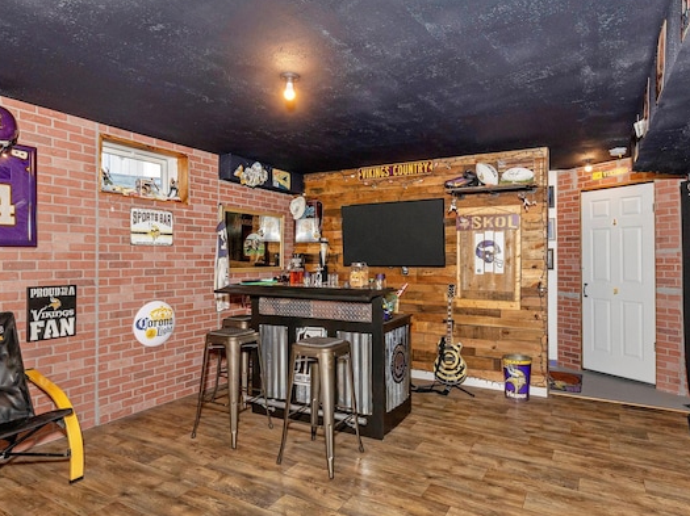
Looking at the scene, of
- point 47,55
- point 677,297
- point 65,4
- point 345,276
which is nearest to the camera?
point 65,4

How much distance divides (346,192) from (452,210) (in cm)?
140

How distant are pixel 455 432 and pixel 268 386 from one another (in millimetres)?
1613

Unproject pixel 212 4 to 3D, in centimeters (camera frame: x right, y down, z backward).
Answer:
(-58, -111, -194)

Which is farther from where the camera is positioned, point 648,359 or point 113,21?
point 648,359

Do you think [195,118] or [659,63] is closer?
[659,63]

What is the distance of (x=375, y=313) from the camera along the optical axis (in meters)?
3.38

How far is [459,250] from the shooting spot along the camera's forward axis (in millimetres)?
4891

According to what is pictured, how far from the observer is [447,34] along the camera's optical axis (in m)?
2.15

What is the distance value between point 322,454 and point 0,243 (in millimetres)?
2675

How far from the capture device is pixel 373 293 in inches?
129

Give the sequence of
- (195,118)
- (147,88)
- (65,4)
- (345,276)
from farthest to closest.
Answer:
(345,276)
(195,118)
(147,88)
(65,4)

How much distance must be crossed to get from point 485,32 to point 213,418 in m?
3.54

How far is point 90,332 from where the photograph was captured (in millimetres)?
3652

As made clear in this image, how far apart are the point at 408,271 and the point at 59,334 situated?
343 cm

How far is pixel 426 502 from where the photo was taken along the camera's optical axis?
2.47m

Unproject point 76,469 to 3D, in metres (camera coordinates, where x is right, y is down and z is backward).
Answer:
(-1.64, 1.30, -2.77)

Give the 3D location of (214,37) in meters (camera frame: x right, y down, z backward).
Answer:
(-0.65, -1.11, -2.23)

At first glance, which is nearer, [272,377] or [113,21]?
[113,21]

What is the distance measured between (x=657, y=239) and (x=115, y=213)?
5.32 m

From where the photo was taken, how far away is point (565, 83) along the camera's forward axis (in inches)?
107

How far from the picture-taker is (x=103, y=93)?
3.03 m

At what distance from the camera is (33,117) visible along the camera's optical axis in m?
3.30
